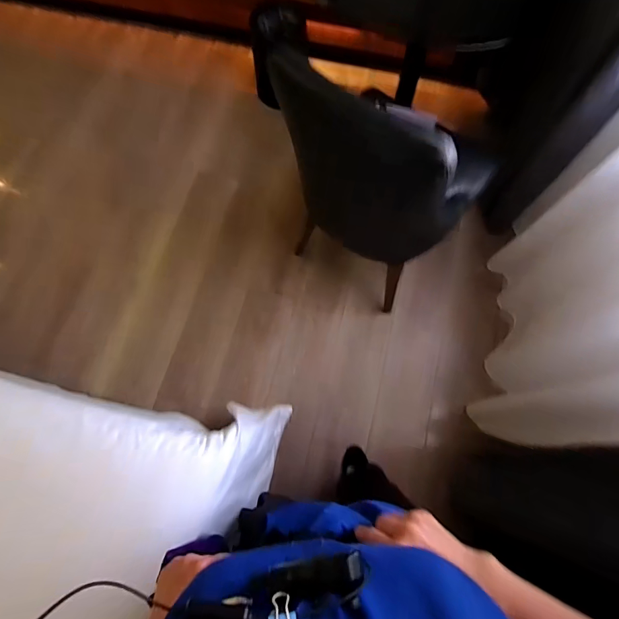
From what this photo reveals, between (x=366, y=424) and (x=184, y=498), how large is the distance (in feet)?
2.409

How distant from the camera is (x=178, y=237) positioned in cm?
163.8

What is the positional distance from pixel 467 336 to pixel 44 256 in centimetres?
173.3

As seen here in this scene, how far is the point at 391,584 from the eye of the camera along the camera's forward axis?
23.1cm

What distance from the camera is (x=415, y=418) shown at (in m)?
1.352

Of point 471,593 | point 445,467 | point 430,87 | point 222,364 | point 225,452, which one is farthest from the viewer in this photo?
point 430,87

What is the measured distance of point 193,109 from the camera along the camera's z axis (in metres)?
1.858

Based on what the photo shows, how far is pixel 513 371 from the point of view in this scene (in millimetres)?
1182

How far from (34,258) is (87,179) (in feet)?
1.317

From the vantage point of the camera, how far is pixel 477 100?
1.822 m

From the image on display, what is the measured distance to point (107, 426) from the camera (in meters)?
0.828

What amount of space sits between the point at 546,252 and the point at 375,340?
2.084 feet

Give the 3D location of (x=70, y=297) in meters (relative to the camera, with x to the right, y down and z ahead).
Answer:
(-0.961, -0.046, 1.524)

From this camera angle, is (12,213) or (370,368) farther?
(12,213)

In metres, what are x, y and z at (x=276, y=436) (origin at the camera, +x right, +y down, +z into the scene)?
(-0.098, 0.382, 1.121)

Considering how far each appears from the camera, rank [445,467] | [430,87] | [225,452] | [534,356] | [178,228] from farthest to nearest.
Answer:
1. [430,87]
2. [178,228]
3. [445,467]
4. [534,356]
5. [225,452]

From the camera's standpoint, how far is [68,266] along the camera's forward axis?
1.556 metres

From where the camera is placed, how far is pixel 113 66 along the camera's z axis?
2.042m

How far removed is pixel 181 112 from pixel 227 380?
1.342m

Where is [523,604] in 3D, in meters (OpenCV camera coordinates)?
(0.197, 0.272, 0.337)

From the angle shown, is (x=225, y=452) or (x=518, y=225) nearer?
(x=225, y=452)

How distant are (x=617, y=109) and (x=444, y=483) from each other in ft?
3.958

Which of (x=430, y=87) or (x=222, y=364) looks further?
(x=430, y=87)
